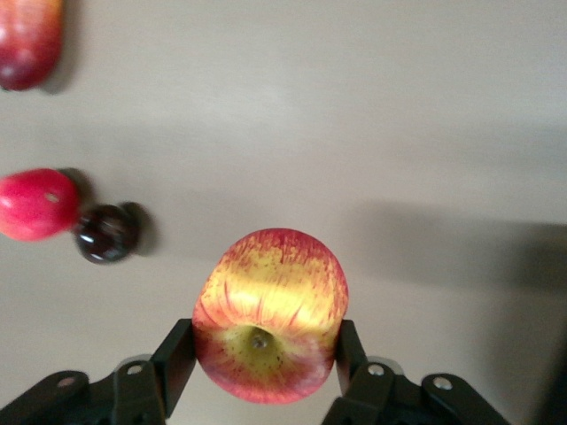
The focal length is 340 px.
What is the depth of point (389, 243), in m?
0.301
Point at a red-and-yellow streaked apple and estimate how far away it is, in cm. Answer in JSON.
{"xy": [270, 307], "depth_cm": 13.1}
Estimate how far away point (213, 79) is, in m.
0.305
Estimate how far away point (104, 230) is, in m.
0.320
